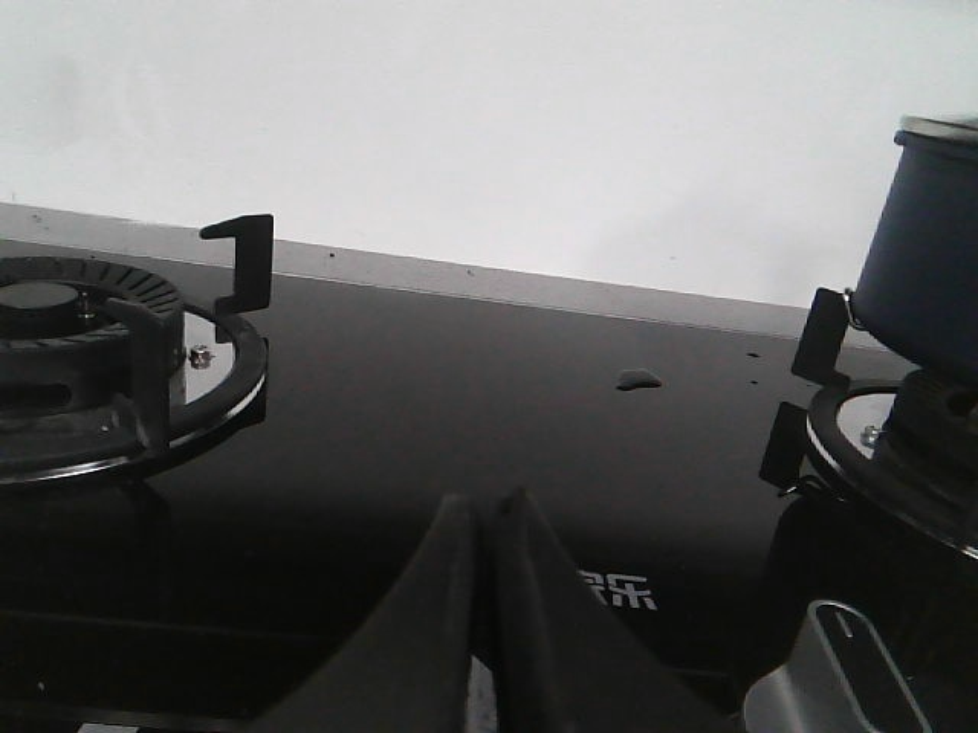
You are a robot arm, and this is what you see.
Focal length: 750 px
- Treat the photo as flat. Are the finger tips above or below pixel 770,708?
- above
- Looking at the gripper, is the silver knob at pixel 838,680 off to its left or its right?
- right
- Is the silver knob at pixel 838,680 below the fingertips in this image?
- yes
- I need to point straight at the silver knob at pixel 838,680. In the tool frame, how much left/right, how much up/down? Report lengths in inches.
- 3.0 inches right, then 2.2 inches down
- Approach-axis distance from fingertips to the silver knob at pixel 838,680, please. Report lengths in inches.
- 1.1 inches
